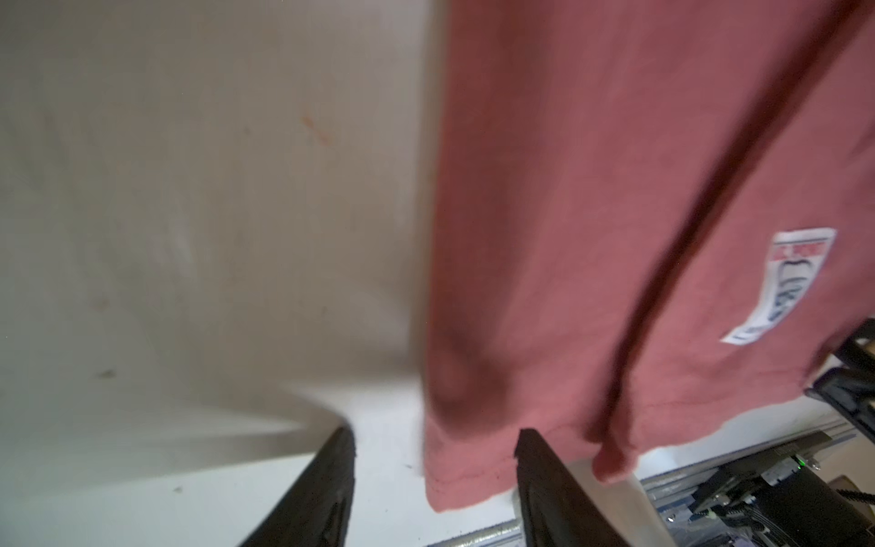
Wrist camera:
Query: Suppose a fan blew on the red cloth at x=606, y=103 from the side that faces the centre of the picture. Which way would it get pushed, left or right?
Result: right
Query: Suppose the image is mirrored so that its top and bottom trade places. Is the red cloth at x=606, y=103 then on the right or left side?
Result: right
